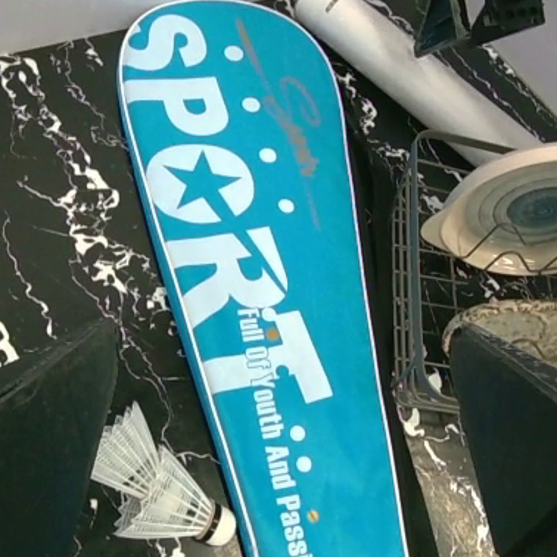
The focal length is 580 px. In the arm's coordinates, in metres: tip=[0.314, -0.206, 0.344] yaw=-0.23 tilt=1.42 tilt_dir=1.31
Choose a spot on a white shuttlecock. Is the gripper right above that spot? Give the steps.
White shuttlecock: pixel (177, 509)
Where the gripper would land: (184, 508)
Gap right in the picture ≈ -0.004 m
Gap up in the picture ≈ 0.000 m
Picture right, in the arm's axes = (cos(yaw), sin(yaw)) = (cos(-0.23), sin(-0.23)) = (0.974, -0.228)
Picture up, in the arm's axes = (-sin(yaw), cos(yaw)) = (0.228, 0.974)
Move = gap right × picture right + gap up × picture up = -0.004 × (0.974, -0.228) + 0.000 × (0.228, 0.974) = (-0.004, 0.001) m
New position = tip + move = (0.314, -0.206) + (-0.004, 0.001) = (0.310, -0.205) m
Distance to move = √((-0.004)² + 0.001²) = 0.004 m
Lined up (within 0.02 m)? 0.004 < 0.02, so yes
